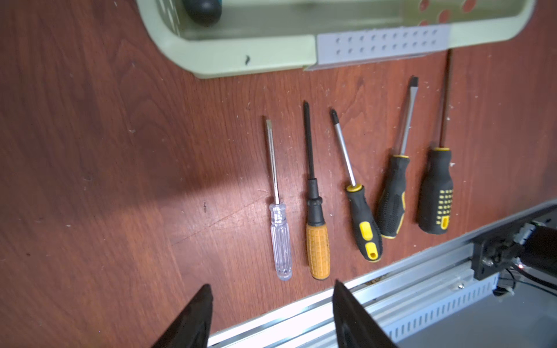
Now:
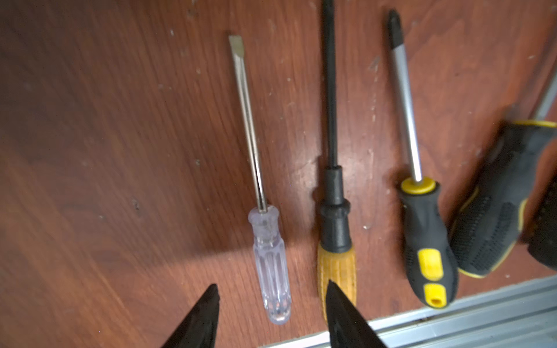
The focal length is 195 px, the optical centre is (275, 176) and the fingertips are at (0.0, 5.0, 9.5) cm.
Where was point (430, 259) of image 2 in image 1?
[365, 227]
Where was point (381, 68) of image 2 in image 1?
[331, 132]
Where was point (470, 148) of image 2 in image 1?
[378, 169]
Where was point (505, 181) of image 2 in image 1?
[393, 184]
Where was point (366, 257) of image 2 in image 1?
[333, 235]
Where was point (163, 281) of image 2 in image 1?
[211, 257]
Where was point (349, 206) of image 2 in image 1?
[322, 200]
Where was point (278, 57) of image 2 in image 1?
[284, 127]
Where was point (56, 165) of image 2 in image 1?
[165, 181]
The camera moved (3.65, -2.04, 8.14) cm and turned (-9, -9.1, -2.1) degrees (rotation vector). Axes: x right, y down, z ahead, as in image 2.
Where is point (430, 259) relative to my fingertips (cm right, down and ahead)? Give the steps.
Match in image 1: (365, 227)
Lens distortion: small
Without the rotation = (365, 227) rotated by (9, 9.1, 2.1) degrees = (401, 202)
Shift in y = 202 - 259 = -57 px
Pixels from centre = 202 - 176 = 26 px
Depth = (focal length · move down - pixels from centre · move ahead) / shift = (195 · (-2.04) - 26 · 8.14) / (-57) = (-397.8 - 211.64) / (-57) = -609.44 / (-57) = 10.7 cm
Right of the camera ≈ 8.5 cm
Down from the camera ≈ 4.3 cm
From the fingertips = (right, down, depth) - fingertips = (8.5, 4.3, 10.7) - (0.0, 5.0, 9.5) = (8.5, -0.7, 1.2) cm
If I closed now, would that point be between the fingertips? no
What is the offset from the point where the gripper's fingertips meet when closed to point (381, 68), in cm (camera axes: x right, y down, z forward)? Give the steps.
Match in image 1: (331, 132)
Lens distortion: small
Without the rotation = (331, 132) rotated by (9, 9.1, 2.1) degrees = (373, 97)
Shift in y = 97 - 68 = 29 px
Pixels from centre = 97 - 176 = -79 px
Depth = (focal length · move down - pixels from centre · move ahead) / shift = (195 · (-2.04) - (-79) · 8.14) / 29 = (-397.8 - (-643.06)) / 29 = 245.26 / 29 = 8.5 cm
Right of the camera ≈ 4.6 cm
Down from the camera ≈ -4.4 cm
From the fingertips = (right, down, depth) - fingertips = (4.6, -4.4, 8.5) - (0.0, 5.0, 9.5) = (4.6, -9.4, -1.0) cm
If I closed now, would that point be between the fingertips? no
